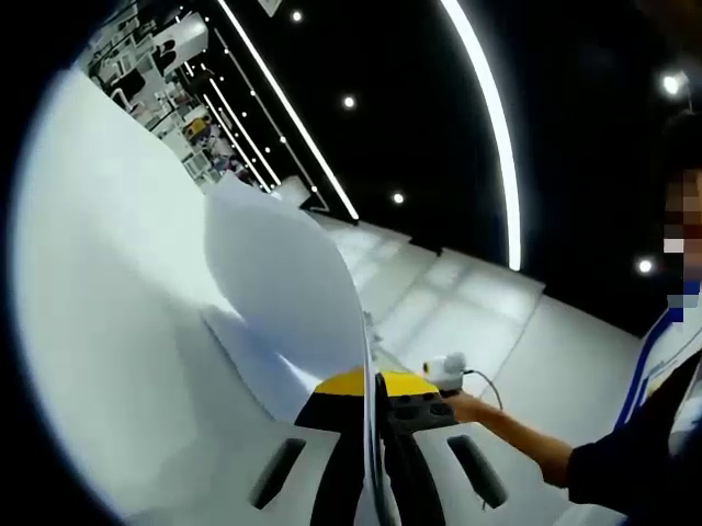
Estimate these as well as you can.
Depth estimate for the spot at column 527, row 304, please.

Around 230.1cm

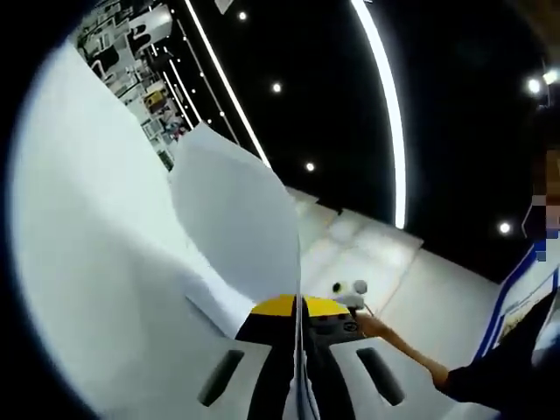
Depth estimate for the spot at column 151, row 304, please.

Around 9.0cm

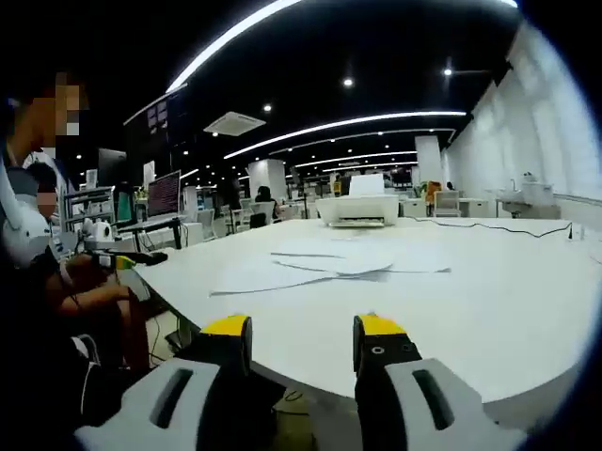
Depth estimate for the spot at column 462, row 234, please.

Around 56.2cm

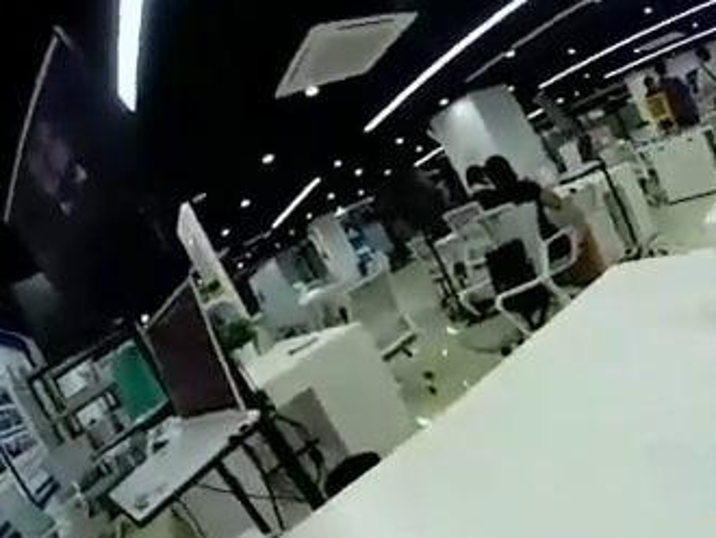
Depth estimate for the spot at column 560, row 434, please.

Around 46.4cm

